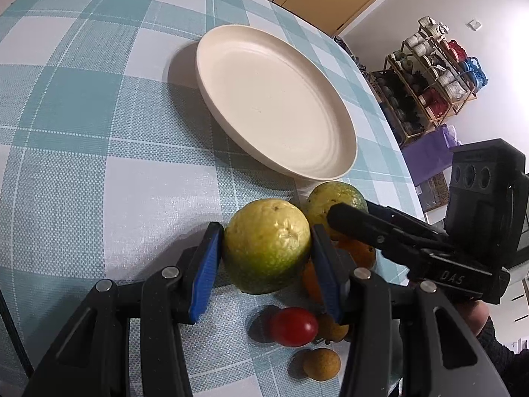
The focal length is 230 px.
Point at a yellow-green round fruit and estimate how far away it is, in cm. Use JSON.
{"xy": [267, 235], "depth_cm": 10.4}
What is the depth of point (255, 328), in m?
0.139
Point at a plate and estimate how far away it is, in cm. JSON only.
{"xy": [271, 100], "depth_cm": 26.4}
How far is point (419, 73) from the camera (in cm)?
157.5
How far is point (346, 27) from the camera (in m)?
2.378
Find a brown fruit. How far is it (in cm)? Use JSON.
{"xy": [321, 364], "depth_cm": 13.2}
